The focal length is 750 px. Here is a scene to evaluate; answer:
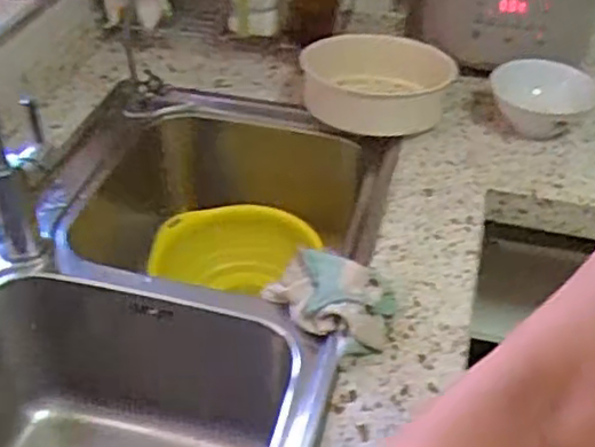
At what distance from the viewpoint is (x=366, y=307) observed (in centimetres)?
68.0

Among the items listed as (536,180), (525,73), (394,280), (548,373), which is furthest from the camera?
(525,73)

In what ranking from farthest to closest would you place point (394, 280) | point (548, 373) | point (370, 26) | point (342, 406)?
point (370, 26)
point (394, 280)
point (342, 406)
point (548, 373)

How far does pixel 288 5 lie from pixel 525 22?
323 millimetres

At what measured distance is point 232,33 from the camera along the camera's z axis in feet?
3.469

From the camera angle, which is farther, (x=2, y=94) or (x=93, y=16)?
(x=93, y=16)

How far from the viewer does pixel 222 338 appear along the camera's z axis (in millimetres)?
748

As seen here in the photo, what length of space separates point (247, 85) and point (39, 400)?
0.481 meters

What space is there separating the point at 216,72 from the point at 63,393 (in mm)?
479

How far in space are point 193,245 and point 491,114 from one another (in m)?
0.432

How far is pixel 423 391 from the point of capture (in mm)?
640

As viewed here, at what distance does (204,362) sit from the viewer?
0.771 meters

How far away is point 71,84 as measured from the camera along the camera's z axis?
3.177 ft

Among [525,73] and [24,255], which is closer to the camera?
[24,255]

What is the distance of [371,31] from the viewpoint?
41.89 inches

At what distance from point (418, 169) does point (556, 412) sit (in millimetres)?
588

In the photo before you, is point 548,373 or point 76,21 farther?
point 76,21

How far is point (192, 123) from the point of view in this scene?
0.993m

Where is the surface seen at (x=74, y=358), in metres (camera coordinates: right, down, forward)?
(-0.234, 0.142, 0.795)

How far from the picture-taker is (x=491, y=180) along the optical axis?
2.859 feet

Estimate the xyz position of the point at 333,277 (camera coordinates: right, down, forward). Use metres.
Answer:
(0.034, 0.051, 0.702)

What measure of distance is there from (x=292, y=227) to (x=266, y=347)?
295 mm

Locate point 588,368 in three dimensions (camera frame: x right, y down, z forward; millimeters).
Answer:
(122, 61, 310)
